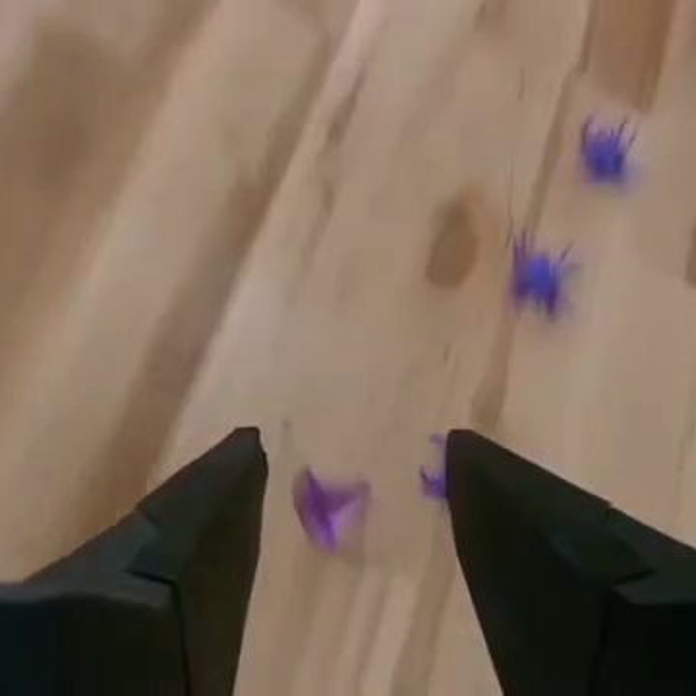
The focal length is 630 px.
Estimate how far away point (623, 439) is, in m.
0.228
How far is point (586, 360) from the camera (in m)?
0.229
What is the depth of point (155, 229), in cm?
19.0
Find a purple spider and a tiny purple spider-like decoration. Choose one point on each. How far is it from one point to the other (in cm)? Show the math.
Purple spider: pixel (604, 145), depth ≈ 25.4 cm
Tiny purple spider-like decoration: pixel (329, 503), depth ≈ 18.9 cm
Offset in the image plane ≈ 17.3 cm
Depth offset = 25.4 - 18.9 = 6.5 cm
Total distance = sqrt(offset in the image plane^2 + depth offset^2) = sqrt(17.3^2 + 6.5^2) = 18.5 cm
